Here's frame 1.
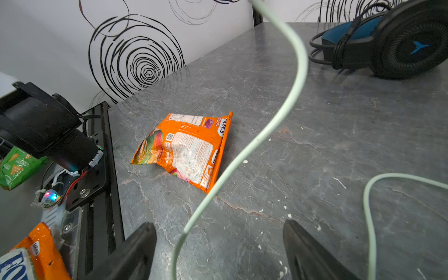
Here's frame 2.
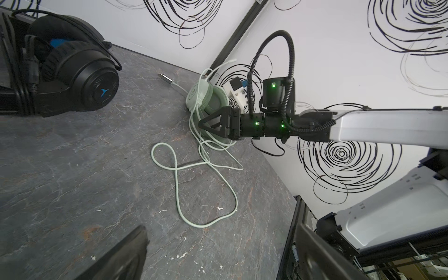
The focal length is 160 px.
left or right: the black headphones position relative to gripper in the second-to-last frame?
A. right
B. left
A.
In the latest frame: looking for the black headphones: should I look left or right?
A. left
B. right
A.
